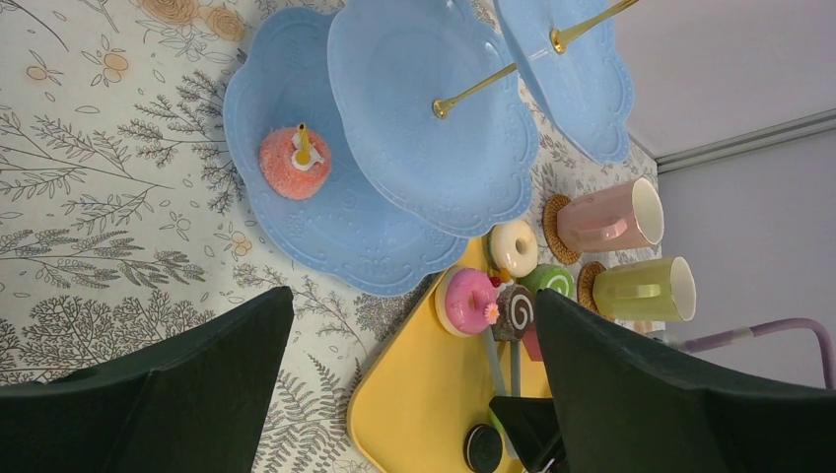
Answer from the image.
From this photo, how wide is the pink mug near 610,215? ~7.5cm
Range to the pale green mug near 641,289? ~53.4cm
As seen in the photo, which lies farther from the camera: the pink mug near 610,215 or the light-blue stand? The pink mug
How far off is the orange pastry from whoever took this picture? ~29.7cm
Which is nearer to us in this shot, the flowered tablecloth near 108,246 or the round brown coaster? The flowered tablecloth
